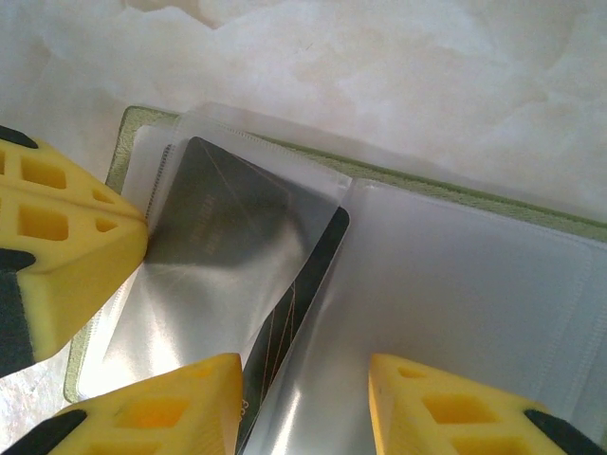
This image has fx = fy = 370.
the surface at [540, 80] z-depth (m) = 0.092
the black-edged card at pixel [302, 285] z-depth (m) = 0.103
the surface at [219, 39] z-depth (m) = 0.113
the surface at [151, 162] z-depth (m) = 0.121
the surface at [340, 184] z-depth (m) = 0.104
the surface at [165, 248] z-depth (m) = 0.116
